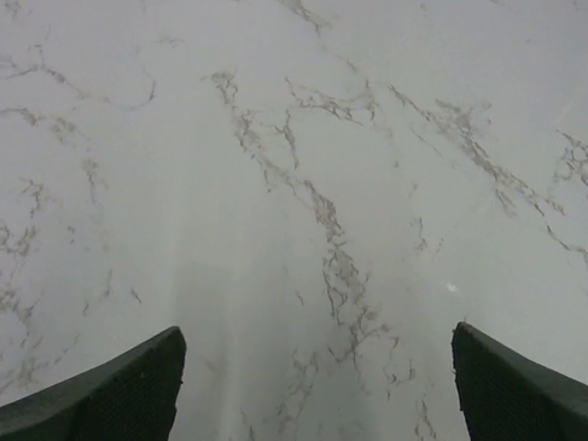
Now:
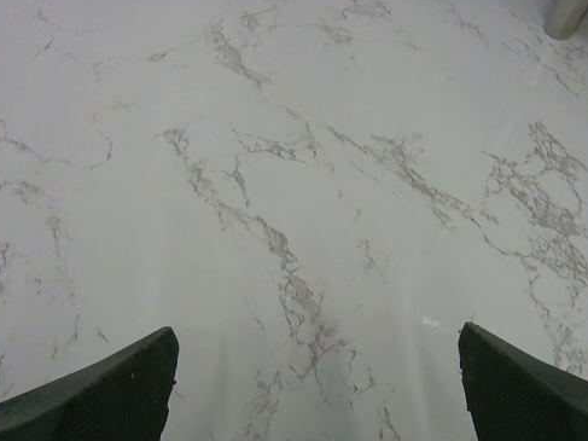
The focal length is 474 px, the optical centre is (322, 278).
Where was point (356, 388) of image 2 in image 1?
[395, 378]
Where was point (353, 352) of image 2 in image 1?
[395, 339]
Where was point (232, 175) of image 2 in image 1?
[282, 131]
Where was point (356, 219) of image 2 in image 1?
[411, 193]
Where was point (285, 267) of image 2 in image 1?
[331, 240]
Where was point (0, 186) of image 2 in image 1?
[35, 121]
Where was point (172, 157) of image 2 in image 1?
[218, 105]
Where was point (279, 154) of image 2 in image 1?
[334, 111]
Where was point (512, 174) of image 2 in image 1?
[586, 159]
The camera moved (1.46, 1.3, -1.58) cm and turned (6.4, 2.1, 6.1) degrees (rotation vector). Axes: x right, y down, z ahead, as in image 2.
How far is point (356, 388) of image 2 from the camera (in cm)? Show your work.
In image 1: (395, 378)
Lens distortion: small
With the camera's turn undone = (395, 378) rotated by (-6.4, -2.1, -6.1) degrees = (393, 426)
Disparity in y = 426 - 388 = 38 px
Pixels from centre = 426 - 278 = 148 px
Depth = (focal length · move down - pixels from centre · move ahead) / disparity = (474 · 1.3 - 148 · (-1.58)) / 38 = (616.2 - (-233.84)) / 38 = 850.04 / 38 = 22.4 cm
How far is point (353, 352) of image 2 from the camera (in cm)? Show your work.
In image 1: (395, 339)
Lens distortion: small
With the camera's turn undone = (395, 339) rotated by (-6.4, -2.1, -6.1) degrees = (388, 386)
Disparity in x = 388 - 353 = 35 px
Pixels from centre = 388 - 322 = 66 px
Depth = (focal length · move right - pixels from centre · move ahead) / disparity = (474 · 1.46 - 66 · (-1.58)) / 35 = (692.04 - (-104.28)) / 35 = 796.32 / 35 = 22.8 cm
